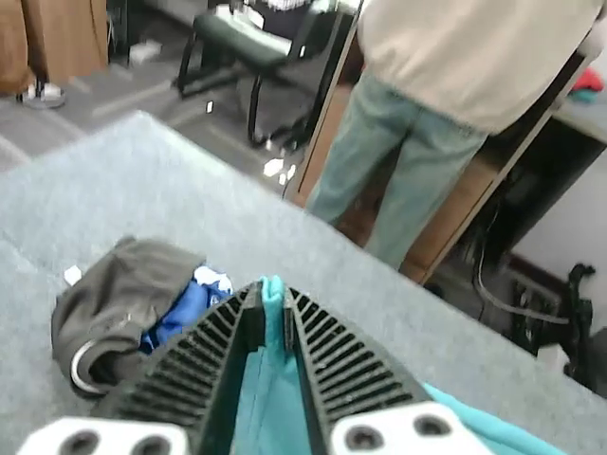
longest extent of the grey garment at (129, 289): 16.0 centimetres
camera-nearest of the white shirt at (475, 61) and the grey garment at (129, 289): the grey garment
